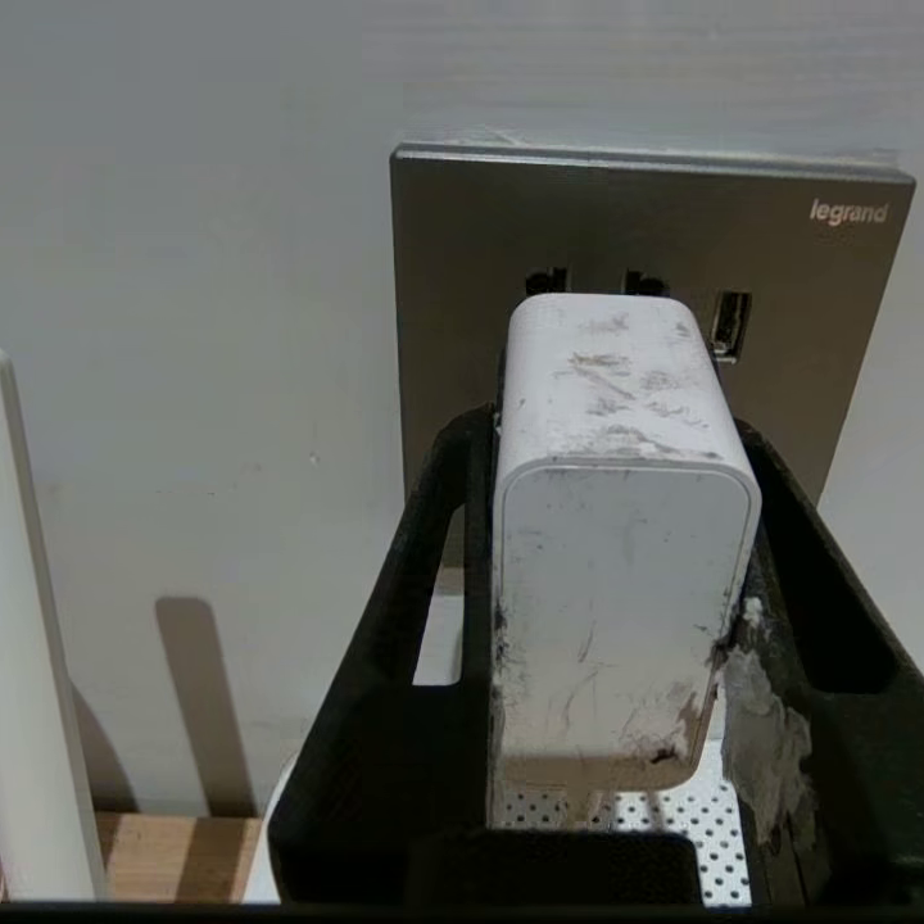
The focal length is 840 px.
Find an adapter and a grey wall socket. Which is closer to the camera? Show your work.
Adapter: pixel (623, 540), depth ≈ 9.8 cm
Grey wall socket: pixel (605, 218), depth ≈ 14.0 cm
Compare the depths: 9.8 < 14.0
Answer: adapter
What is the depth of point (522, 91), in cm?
13.8
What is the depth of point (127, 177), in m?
0.146
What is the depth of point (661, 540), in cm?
9.8
